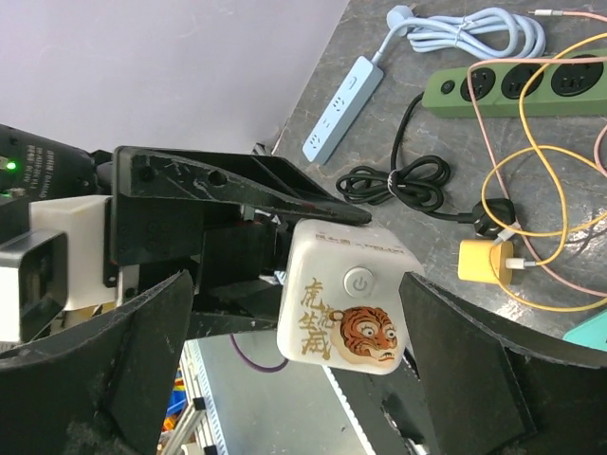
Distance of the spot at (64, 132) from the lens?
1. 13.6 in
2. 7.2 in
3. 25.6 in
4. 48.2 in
3.
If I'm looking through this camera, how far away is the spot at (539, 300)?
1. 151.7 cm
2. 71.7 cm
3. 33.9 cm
3.
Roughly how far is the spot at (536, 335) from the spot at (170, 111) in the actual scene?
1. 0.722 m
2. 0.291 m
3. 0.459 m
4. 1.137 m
1.
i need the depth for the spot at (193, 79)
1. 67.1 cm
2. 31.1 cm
1.
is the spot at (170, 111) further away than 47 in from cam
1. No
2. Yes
1.
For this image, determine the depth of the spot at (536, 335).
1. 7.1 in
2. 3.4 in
2.
